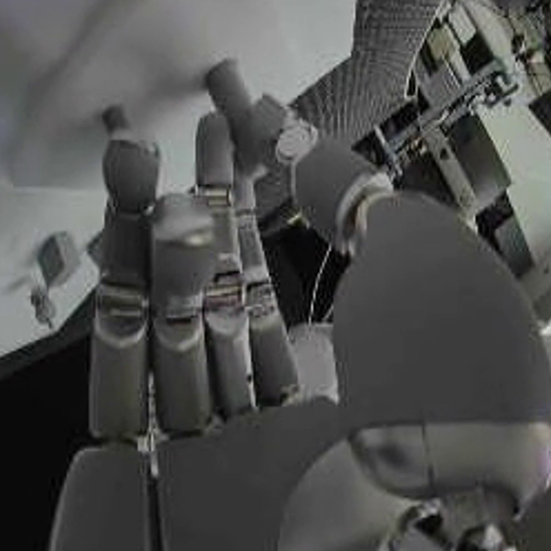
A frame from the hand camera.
Which one is deeper in the image, the spot at (x=465, y=85) or the spot at (x=156, y=76)?
the spot at (x=465, y=85)

What margin of depth does the spot at (x=467, y=187) have over the spot at (x=278, y=25)?
89.7 cm

Tell me the distance from the camera to the spot at (x=398, y=27).
21.1 cm

distance camera the spot at (x=436, y=145)
105.5 cm

distance camera the spot at (x=338, y=61)
20.4 cm

The spot at (x=465, y=85) is how far from the spot at (x=278, y=25)?
133.9 cm

